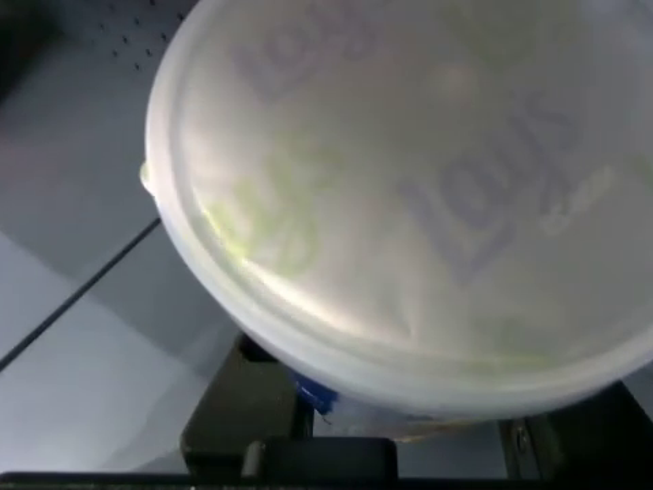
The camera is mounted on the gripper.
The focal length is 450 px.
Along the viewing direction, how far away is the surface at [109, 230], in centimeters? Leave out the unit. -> 31.8
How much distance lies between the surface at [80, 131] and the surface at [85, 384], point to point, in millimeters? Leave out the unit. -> 204
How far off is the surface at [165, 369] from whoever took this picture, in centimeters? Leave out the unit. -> 27.0
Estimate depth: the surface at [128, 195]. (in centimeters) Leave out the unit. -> 33.3
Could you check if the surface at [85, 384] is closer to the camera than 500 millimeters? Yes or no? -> yes
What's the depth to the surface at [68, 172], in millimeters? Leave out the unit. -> 343
